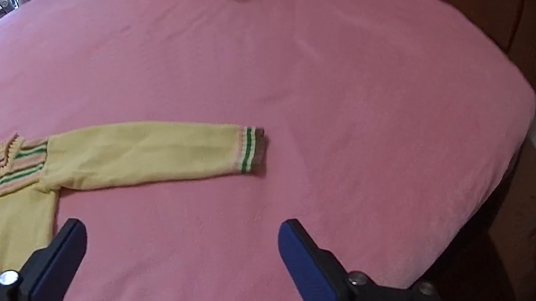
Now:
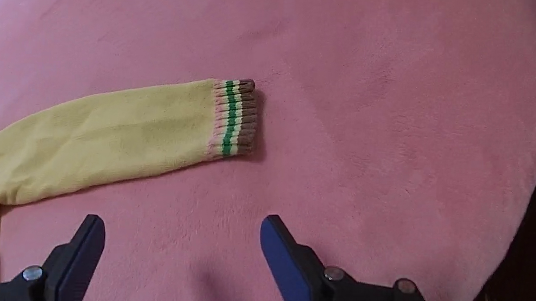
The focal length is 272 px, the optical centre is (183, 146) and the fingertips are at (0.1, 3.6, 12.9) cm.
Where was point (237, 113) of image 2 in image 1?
[251, 147]
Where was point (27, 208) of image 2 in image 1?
[90, 193]
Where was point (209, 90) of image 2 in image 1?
[235, 132]
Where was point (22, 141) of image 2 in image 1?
[86, 144]
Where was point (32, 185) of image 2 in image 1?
[98, 176]
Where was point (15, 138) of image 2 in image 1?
[79, 141]
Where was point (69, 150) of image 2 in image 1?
[132, 156]
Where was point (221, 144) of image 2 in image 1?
[241, 164]
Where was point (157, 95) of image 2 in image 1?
[201, 130]
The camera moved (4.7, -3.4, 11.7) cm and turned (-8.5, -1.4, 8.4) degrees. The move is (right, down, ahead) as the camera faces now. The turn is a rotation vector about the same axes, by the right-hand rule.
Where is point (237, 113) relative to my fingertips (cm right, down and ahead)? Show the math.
Match in image 1: (251, 147)
Lens distortion: too large to triangulate
Estimated depth: about 19.9 cm
Right of the camera = (x - centre x) * depth / focal length = (237 - 183) * 19.9 / 272 = 4.0 cm
Down from the camera = (y - centre y) * depth / focal length = (113 - 146) * 19.9 / 272 = -2.4 cm
Offset = (right, down, depth) - fingertips = (4.0, -2.4, 19.9) - (0.1, 3.6, 12.9) = (3.9, -6.0, 7.0) cm
Between the fingers? no
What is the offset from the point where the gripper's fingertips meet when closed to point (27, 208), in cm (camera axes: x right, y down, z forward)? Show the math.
Match in image 1: (90, 193)
Lens distortion: too large to triangulate
Estimated depth: about 23.4 cm
Right of the camera: about -15.4 cm
Down from the camera: about 6.2 cm
Offset = (right, down, depth) - fingertips = (-15.4, 6.2, 23.4) - (0.1, 3.6, 12.9) = (-15.5, 2.6, 10.5) cm
Between the fingers? no
